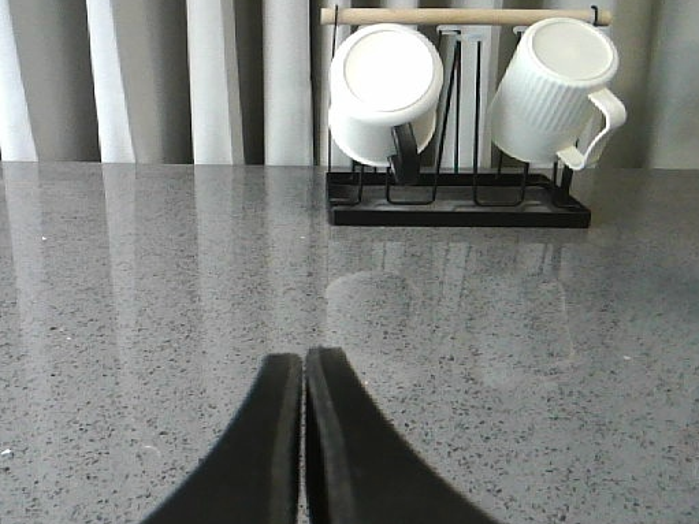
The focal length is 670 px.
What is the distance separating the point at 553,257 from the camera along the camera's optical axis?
1.722 ft

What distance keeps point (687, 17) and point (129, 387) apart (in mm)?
690

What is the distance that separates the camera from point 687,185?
28.45 inches

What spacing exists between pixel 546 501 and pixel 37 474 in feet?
0.681

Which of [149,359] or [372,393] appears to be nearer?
[372,393]

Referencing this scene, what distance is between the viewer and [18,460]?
28.8cm

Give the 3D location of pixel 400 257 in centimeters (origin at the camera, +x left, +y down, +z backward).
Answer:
(-3.8, -0.3, -51.5)

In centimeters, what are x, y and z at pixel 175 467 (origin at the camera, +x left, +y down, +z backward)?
(7.3, 8.6, -28.8)

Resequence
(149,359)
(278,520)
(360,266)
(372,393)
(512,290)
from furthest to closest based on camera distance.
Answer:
(360,266)
(512,290)
(149,359)
(372,393)
(278,520)

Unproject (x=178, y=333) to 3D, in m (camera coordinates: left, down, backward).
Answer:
(0.100, 0.042, -0.394)

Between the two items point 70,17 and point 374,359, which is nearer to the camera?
point 374,359

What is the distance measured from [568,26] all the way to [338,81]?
0.622 feet

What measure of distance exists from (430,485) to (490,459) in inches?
9.42

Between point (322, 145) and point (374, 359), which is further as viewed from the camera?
point (322, 145)

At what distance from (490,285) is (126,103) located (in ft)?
1.540

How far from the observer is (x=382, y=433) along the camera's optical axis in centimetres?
8.7

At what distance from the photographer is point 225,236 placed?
1.799 ft

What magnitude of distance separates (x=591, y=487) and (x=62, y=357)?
270 mm

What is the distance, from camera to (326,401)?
95 mm

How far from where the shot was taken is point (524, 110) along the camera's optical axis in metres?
0.541

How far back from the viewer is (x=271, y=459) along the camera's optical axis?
0.081 m

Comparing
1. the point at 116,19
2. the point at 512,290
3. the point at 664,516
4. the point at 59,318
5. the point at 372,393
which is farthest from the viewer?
the point at 116,19

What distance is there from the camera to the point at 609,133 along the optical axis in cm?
52.4
